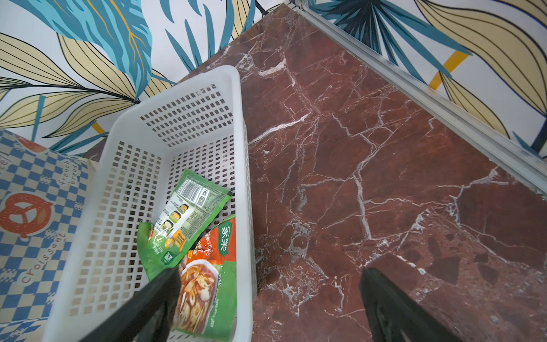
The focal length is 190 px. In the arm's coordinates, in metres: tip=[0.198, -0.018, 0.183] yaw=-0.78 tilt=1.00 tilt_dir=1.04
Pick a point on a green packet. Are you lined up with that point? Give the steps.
Green packet: at (198, 200)
Spot straight below the gripper: (320, 279)
Offset right in the picture: about -0.192 m
Offset up in the picture: about 0.111 m
Picture right, in the arm's axes = (cos(yaw), sin(yaw)) = (cos(-0.78), sin(-0.78)) = (0.711, -0.703)
Picture up, in the arm's axes = (-sin(yaw), cos(yaw)) = (0.703, 0.711)
Move = offset right * picture right + offset up * picture up = -0.192 * (0.711, -0.703) + 0.111 * (0.703, 0.711) = (-0.058, 0.214) m
New position = tip + move = (0.198, -0.018) + (-0.058, 0.214) = (0.140, 0.196) m
Length of the move = sqrt((-0.058)^2 + 0.214^2) = 0.222 m
Lined up (within 0.02 m)? 0.222 >= 0.02, so no
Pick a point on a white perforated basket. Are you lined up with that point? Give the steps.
White perforated basket: at (183, 130)
Spot straight below the gripper: (320, 279)
Offset right in the picture: about -0.223 m
Offset up in the picture: about 0.234 m
Picture right, in the arm's axes = (cos(yaw), sin(yaw)) = (cos(-0.78), sin(-0.78)) = (0.711, -0.703)
Picture up, in the arm's axes = (-sin(yaw), cos(yaw)) = (0.703, 0.711)
Move = offset right * picture right + offset up * picture up = -0.223 * (0.711, -0.703) + 0.234 * (0.703, 0.711) = (0.006, 0.323) m
New position = tip + move = (0.198, -0.018) + (0.006, 0.323) = (0.204, 0.305) m
Length of the move = sqrt(0.006^2 + 0.323^2) = 0.323 m
Lined up (within 0.02 m)? 0.323 >= 0.02, so no
